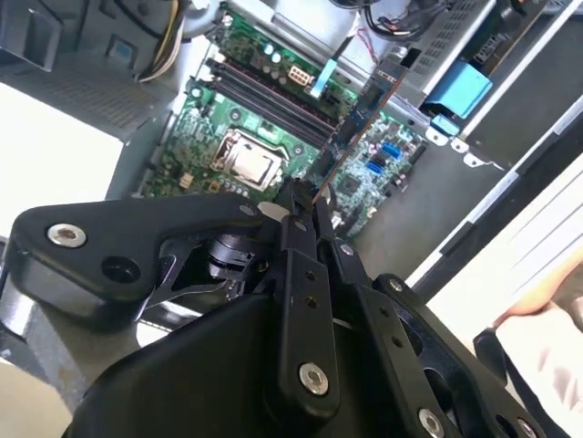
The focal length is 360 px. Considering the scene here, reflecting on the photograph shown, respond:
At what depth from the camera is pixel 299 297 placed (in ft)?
0.269

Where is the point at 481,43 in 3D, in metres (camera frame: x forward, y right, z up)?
(0.219, 0.117, 0.107)

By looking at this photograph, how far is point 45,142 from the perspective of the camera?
23.3 centimetres

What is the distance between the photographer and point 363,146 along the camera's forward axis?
0.389 meters

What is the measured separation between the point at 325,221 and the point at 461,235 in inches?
6.65

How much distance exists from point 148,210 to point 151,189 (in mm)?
347

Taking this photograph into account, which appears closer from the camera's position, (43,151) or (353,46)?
(43,151)

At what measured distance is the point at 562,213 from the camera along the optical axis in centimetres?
21.0

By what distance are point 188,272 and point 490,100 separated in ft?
0.731

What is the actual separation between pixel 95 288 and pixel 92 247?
10mm

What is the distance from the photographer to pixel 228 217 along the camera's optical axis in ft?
0.350

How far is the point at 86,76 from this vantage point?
285mm

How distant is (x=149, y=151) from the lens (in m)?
0.369

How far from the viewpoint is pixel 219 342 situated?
0.069 metres

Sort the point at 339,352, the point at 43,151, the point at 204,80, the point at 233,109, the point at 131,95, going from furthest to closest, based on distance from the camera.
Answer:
the point at 233,109 → the point at 204,80 → the point at 131,95 → the point at 43,151 → the point at 339,352

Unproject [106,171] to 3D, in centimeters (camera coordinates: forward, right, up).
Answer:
(24.5, -12.6, 3.2)

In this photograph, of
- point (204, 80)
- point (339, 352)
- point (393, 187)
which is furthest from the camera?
point (393, 187)

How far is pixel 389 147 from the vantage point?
0.385 m

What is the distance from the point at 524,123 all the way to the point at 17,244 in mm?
302

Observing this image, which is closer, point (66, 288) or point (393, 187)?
point (66, 288)

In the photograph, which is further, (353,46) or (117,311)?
(353,46)

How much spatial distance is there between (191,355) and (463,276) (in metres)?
0.264

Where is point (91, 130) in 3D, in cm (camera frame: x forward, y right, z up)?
(23.0, -12.8, 5.7)
